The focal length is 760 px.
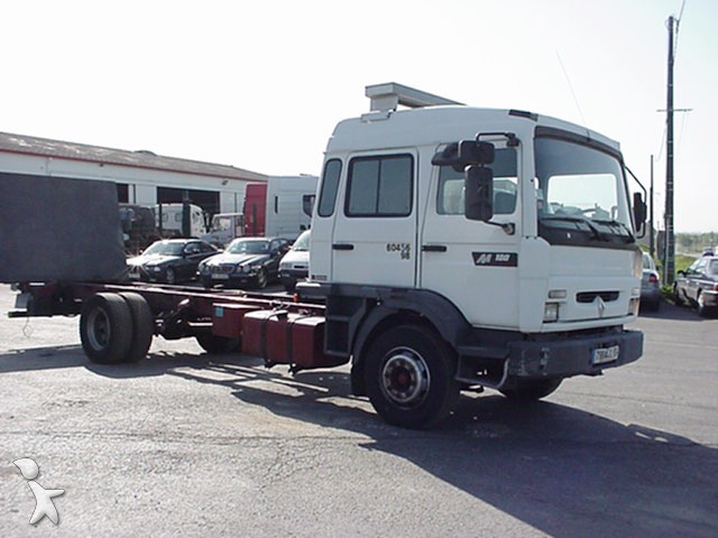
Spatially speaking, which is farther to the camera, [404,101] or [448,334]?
[404,101]

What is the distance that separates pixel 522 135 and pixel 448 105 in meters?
1.37

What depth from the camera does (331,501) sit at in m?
5.11

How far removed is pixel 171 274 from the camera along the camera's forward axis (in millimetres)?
24109

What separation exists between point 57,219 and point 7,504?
7.61 metres

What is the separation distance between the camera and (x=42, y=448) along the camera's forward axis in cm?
625

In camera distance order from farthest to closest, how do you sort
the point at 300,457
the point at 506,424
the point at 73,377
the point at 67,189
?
the point at 67,189, the point at 73,377, the point at 506,424, the point at 300,457

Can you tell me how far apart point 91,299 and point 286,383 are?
3.35 metres

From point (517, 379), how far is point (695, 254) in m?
49.2

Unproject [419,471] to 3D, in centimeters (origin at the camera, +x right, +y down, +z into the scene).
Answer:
(46, 155, 580)

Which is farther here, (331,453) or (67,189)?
(67,189)

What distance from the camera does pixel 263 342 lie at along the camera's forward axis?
8492mm

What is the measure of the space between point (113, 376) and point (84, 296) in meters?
2.65

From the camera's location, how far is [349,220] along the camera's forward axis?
7.54m

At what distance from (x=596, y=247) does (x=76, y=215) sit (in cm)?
859

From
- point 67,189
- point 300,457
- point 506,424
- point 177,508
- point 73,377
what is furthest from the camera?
point 67,189

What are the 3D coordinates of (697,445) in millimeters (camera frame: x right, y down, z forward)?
(2963, 1548, 6648)

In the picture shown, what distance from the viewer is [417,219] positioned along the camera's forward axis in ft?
22.9

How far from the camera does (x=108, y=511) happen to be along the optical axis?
16.1 feet

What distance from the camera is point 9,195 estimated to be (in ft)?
37.3

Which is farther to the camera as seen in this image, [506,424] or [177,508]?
[506,424]

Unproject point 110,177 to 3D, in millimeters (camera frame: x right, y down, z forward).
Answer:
(-14479, -5328, 44219)

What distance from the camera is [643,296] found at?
19.2 m
